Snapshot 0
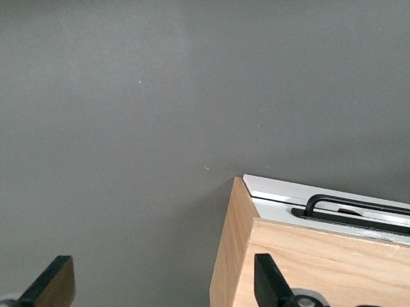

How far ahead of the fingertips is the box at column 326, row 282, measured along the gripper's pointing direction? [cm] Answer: About 23.5 centimetres.
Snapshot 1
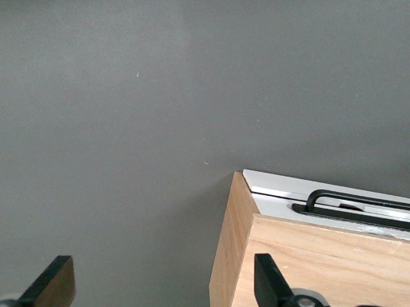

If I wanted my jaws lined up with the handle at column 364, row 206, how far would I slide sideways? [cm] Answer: 28.1 centimetres right.
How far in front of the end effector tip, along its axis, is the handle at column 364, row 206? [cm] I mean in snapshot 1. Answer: About 29.7 centimetres.
